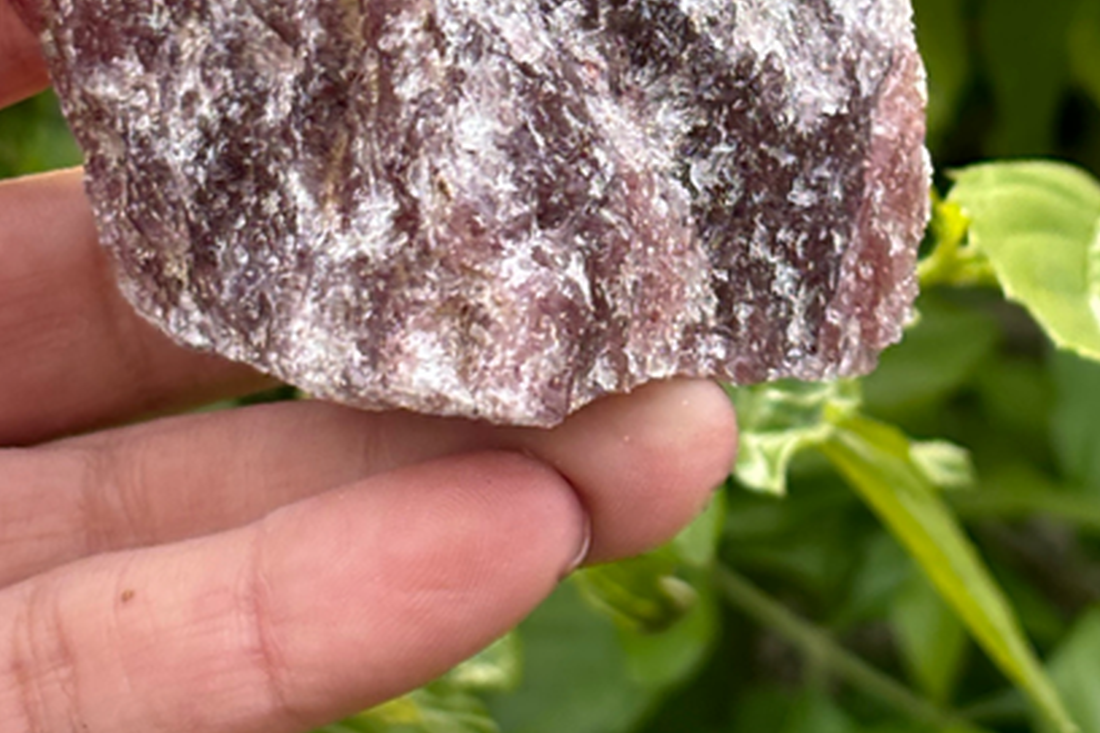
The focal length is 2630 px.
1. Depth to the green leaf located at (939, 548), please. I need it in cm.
about 23.6 centimetres
